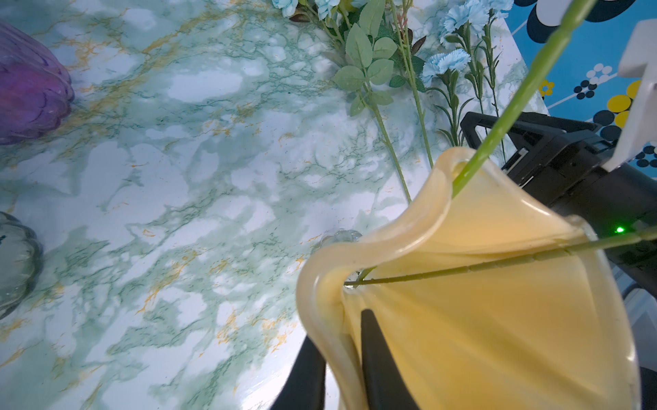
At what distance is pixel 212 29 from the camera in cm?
30.1

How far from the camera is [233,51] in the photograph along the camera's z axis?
11.96 inches

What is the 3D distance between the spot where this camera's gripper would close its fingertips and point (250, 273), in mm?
206

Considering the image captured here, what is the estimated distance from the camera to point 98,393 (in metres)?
0.22

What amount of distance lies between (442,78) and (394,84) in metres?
0.08

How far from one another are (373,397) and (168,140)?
1.028 feet

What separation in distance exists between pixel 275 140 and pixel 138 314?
22.9cm

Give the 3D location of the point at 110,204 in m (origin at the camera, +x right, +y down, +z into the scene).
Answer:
(-0.245, 0.012, 0.244)

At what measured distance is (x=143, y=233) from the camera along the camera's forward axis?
9.76 inches

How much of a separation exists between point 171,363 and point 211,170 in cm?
19.5

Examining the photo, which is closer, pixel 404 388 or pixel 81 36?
pixel 404 388

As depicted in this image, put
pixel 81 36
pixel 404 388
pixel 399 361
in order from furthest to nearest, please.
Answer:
1. pixel 81 36
2. pixel 399 361
3. pixel 404 388

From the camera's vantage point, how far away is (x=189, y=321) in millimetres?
247

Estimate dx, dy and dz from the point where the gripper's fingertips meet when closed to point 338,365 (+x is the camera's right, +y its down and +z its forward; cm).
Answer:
(0.0, -0.2, -2.6)

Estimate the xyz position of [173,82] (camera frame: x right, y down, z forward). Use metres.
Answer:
(-0.202, -0.126, 0.279)

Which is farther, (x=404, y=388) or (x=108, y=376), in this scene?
(x=108, y=376)

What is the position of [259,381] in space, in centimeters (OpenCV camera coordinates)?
(-8.9, 19.7, 25.4)

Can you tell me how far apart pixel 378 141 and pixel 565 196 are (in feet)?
0.70

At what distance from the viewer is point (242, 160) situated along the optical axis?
0.939 ft

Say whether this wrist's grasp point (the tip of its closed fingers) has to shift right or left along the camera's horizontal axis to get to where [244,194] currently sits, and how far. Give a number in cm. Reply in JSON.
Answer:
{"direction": "left", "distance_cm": 11.6}

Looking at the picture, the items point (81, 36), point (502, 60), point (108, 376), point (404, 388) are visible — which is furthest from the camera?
point (502, 60)

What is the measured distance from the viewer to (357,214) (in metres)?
0.31

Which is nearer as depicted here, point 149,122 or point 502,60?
point 149,122

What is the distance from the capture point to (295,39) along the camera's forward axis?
32.9 centimetres

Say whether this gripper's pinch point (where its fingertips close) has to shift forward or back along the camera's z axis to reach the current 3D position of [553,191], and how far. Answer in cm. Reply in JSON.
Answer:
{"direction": "forward", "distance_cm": 8.3}

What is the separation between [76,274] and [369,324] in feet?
1.02

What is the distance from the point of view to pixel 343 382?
0.07m
